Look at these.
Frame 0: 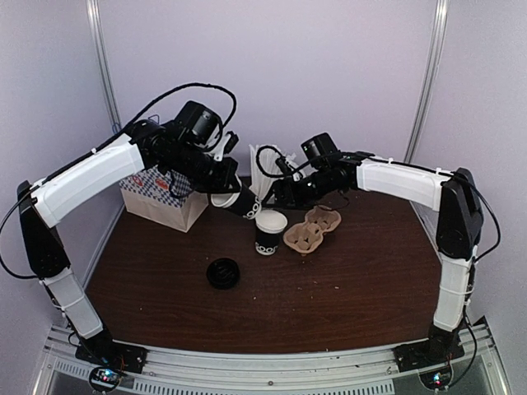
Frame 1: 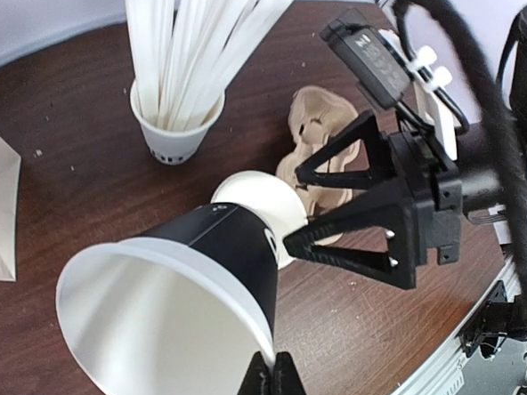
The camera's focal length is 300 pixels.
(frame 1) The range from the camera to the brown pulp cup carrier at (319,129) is 43 centimetres.
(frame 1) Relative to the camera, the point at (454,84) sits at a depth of 57 centimetres.
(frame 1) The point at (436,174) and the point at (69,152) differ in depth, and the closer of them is the point at (436,174).
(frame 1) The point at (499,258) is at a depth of 53 centimetres.
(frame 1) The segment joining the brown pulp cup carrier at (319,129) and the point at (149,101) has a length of 25 centimetres.
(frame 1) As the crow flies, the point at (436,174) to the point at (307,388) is 34 centimetres.
